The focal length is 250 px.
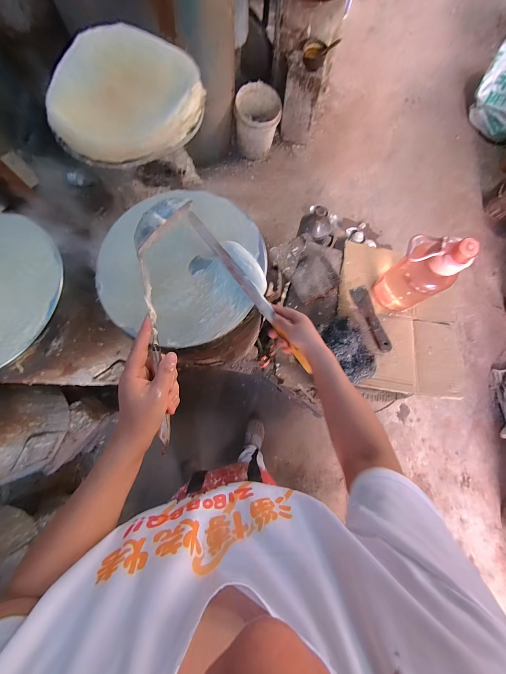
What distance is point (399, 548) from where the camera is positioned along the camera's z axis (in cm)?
21.0

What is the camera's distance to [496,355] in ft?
4.760

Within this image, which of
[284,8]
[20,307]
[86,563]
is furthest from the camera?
[284,8]

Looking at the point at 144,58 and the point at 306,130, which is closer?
the point at 144,58

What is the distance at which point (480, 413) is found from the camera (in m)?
1.339

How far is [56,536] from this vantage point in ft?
0.871

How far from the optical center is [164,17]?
103.0cm

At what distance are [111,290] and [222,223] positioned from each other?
290 mm

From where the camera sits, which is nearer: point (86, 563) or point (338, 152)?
point (86, 563)

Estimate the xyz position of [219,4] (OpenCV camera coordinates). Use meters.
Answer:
(-0.142, -1.432, 1.090)

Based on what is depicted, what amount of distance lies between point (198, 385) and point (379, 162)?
188.8 cm

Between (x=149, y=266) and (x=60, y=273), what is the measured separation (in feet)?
0.615

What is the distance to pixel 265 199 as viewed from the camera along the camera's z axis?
165.2 cm

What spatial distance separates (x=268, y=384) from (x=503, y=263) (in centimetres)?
170.5

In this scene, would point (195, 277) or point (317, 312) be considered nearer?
point (195, 277)

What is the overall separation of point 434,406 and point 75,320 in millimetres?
1635

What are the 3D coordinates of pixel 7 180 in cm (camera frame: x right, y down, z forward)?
(-116.0, -74.0, 119.7)

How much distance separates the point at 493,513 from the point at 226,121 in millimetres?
2539

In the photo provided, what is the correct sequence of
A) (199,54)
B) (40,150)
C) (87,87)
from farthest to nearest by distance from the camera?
1. (40,150)
2. (199,54)
3. (87,87)

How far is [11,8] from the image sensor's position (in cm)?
114.6

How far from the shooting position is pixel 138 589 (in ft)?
0.690

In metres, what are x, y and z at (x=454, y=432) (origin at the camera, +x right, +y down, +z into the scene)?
(1.052, 0.501, 1.324)

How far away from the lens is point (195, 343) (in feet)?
1.749
